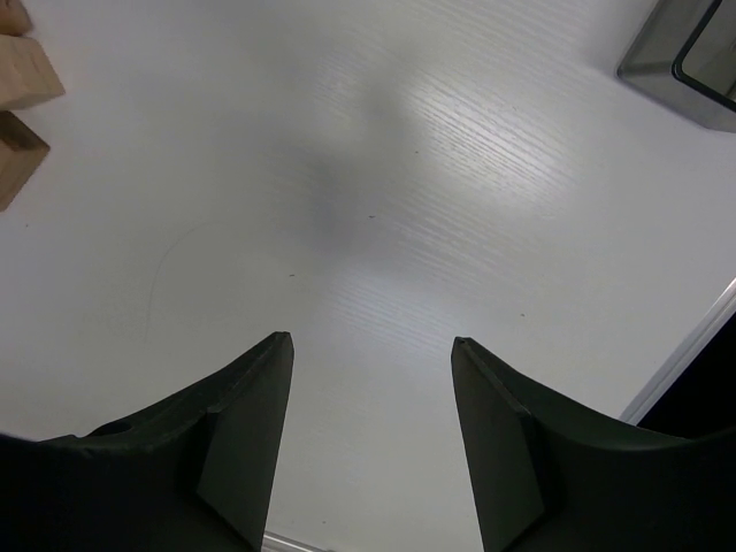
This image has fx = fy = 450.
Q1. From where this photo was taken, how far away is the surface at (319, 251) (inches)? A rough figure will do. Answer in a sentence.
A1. The camera sees the surface at (319, 251) at a depth of 12 in.

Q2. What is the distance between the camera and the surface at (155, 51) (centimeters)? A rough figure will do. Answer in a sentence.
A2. In this image, the depth of the surface at (155, 51) is roughly 26 cm.

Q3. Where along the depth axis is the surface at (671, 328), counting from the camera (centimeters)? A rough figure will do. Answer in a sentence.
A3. The range from the camera to the surface at (671, 328) is 32 cm.

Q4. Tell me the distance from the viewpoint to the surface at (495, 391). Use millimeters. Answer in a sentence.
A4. Relative to the camera, the surface at (495, 391) sits at a depth of 96 mm.

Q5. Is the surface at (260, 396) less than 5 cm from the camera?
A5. no

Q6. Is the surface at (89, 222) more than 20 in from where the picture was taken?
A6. no

